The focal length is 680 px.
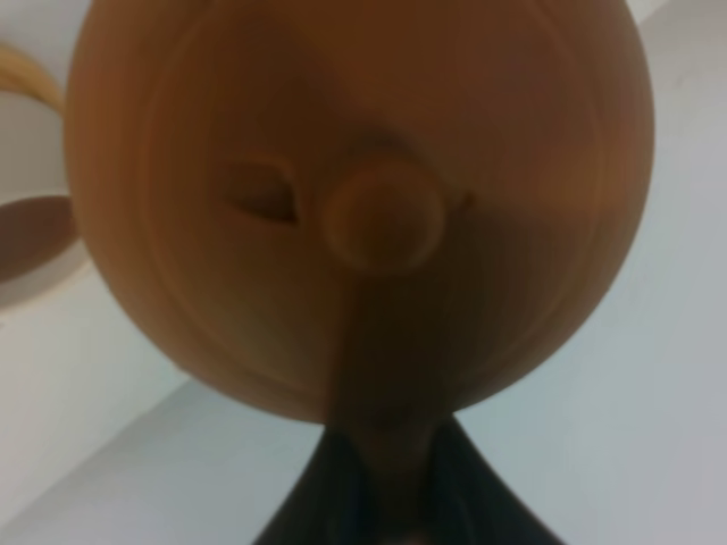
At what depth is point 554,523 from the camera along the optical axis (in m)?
0.439

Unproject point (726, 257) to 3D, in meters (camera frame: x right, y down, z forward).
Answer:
(0.208, -0.011, 0.394)

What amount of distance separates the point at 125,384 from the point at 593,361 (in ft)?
0.958

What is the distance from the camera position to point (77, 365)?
14.53 inches

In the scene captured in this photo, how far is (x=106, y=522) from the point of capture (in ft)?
1.555

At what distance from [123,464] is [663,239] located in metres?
0.382

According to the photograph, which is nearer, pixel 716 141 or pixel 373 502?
pixel 373 502

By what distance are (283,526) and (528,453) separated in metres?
0.394

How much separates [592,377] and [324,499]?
0.377m

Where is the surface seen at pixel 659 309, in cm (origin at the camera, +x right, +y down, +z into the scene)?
(18.0, 2.0, 41.6)

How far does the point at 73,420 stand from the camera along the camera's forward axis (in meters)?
0.432

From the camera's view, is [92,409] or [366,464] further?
[92,409]

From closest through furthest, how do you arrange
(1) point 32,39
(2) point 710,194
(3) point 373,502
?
(3) point 373,502 < (1) point 32,39 < (2) point 710,194

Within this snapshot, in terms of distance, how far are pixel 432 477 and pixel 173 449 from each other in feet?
1.264

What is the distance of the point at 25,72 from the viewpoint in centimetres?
17.9

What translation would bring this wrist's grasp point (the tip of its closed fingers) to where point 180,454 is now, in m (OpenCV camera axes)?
(-0.123, 0.086, 0.331)

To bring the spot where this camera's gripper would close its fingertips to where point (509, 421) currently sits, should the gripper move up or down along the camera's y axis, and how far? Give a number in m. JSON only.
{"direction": "down", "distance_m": 0.065}

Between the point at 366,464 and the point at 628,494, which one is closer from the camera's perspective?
the point at 366,464

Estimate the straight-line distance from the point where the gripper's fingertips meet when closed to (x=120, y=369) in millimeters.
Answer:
320

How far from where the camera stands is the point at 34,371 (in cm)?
34.9

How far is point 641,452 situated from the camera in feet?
1.347

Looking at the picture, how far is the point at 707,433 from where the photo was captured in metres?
0.391

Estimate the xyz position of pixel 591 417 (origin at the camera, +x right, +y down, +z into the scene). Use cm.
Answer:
(14.4, 8.8, 43.1)

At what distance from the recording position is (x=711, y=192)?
1.325 feet

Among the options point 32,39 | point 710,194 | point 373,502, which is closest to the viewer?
point 373,502

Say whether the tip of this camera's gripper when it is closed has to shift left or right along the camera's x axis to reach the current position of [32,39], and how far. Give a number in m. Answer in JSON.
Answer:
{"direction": "left", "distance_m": 0.088}

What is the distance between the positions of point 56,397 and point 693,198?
1.273 feet
